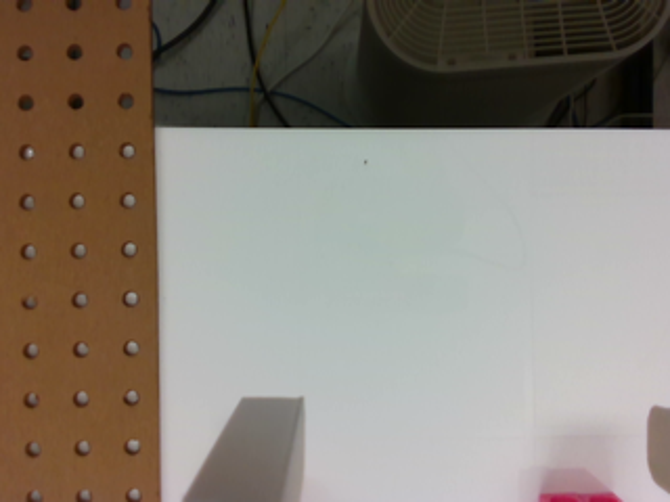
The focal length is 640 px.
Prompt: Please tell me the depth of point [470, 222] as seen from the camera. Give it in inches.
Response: 13.1

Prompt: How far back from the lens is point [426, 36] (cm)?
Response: 73.9

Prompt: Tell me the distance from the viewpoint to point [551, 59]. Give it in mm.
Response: 739

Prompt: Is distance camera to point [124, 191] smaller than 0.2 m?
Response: no

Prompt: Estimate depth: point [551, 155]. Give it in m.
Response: 0.333

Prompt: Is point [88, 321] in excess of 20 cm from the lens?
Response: yes

